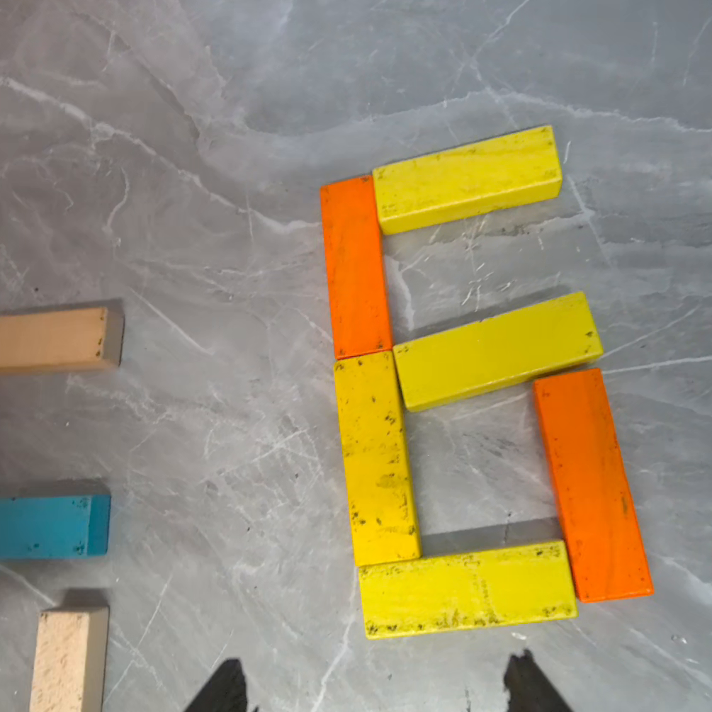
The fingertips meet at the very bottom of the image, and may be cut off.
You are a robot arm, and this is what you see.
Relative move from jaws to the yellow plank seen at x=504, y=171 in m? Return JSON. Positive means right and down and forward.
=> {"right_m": 0.059, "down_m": -0.083, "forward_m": 0.195}
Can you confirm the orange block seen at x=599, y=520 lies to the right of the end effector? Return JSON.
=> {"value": true}
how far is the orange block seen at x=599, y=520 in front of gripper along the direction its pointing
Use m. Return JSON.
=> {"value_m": 0.097}
